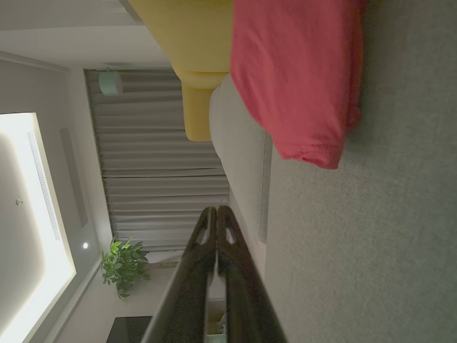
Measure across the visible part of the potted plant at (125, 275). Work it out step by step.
True size ~ 70.7 cm
Opposite edges: (124, 244), (127, 296)
Size in pixels = sqrt((127 - 124)**2 + (296 - 244)**2) = 52 px
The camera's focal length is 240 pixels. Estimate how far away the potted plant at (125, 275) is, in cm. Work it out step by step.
Distance from the camera = focal length * true size / size in pixels = 240 * 70.7 / 52 = 326.3 cm
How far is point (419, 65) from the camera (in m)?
0.119
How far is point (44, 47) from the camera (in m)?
1.971
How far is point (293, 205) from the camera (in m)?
0.280
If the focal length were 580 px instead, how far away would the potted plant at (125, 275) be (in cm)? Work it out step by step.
Distance from the camera = focal length * true size / size in pixels = 580 * 70.7 / 52 = 788.6 cm
